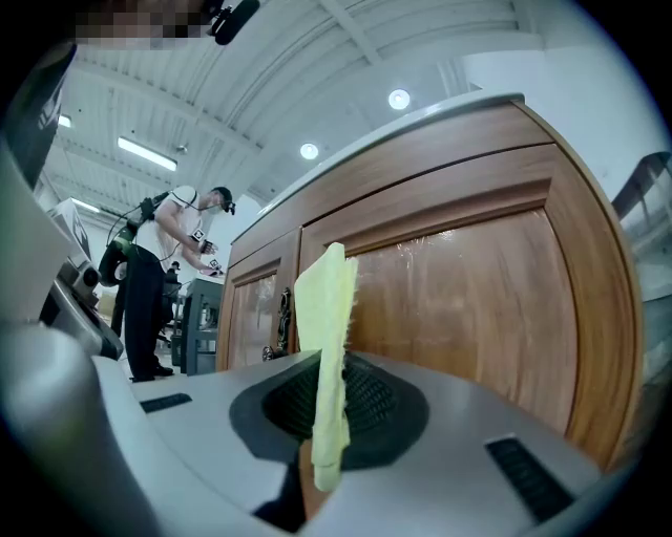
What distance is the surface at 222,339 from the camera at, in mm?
Somewhere near 292 millimetres.
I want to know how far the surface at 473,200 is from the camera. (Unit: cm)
8.3 centimetres from the camera.
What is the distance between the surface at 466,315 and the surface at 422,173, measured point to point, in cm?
Close to 11.2 centimetres.
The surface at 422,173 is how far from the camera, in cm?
Looks like 10.9 centimetres.
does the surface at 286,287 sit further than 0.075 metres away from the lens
Yes
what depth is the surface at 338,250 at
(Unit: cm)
The depth is 11.3 centimetres.
